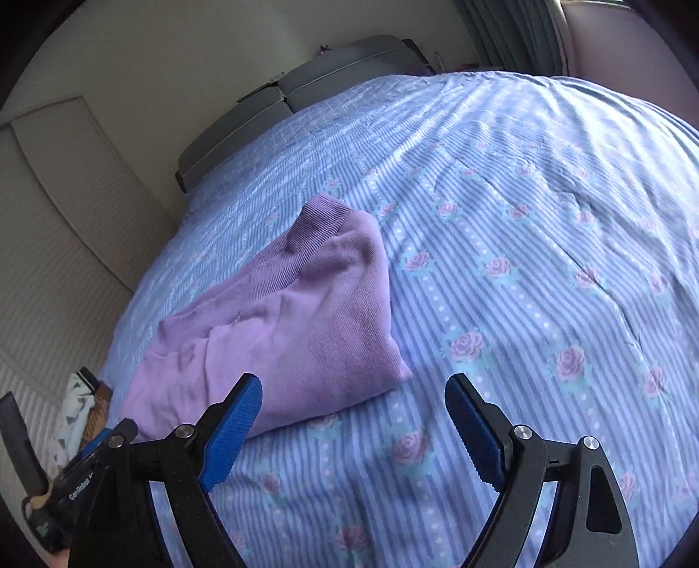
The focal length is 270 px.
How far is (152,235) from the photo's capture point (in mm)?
1626

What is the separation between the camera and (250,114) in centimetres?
133.1

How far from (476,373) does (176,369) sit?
0.929 feet

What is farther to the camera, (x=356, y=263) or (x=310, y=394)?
(x=356, y=263)

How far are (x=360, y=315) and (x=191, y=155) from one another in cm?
197.6

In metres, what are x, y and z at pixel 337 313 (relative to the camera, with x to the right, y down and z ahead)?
(-0.010, 0.008, 0.174)

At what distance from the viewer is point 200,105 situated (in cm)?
135.0

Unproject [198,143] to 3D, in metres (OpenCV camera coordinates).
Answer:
(-1.060, -1.084, 1.400)

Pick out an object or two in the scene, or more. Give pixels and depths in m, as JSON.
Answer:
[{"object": "garment", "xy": [280, 315], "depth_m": 0.214}]

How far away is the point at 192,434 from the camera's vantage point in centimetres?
6.6

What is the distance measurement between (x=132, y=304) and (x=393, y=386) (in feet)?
3.196

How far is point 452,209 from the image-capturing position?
22.7 cm

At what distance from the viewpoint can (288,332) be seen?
19.4 cm

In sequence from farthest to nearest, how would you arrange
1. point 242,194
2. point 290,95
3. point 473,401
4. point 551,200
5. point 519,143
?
point 290,95
point 242,194
point 519,143
point 551,200
point 473,401

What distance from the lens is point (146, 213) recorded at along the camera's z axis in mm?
1606

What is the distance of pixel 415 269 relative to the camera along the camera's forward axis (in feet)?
0.664

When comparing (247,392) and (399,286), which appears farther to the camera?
(399,286)

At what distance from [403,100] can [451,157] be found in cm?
62.2
